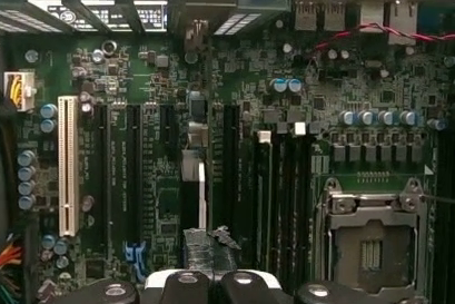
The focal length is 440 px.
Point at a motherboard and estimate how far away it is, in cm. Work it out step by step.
Location: (295, 147)
Edges: (18, 148), (437, 159)
Apparent size = √((437 − 18)² + (159 − 148)²) = 419 px
Actual size ≈ 27.4 cm
Distance = focal length × actual size / apparent size = 440 × 27.4 / 419 = 28.8 cm
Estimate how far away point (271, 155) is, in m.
0.251
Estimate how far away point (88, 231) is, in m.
0.281
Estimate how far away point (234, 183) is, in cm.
28.0
